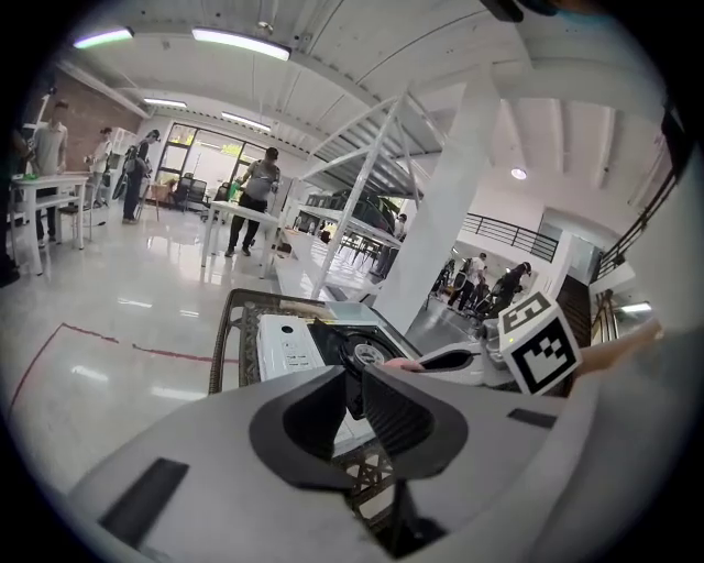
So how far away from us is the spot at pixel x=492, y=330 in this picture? Roughly 0.150 m.
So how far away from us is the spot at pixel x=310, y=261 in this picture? Roughly 1.336 m.
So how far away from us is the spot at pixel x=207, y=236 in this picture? Roughly 1.507 m.
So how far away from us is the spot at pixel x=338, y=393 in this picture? Roughly 0.092 m.
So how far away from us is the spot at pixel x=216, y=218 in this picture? Roughly 3.152 m.
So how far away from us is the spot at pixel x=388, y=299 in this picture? Roughly 1.080 m.
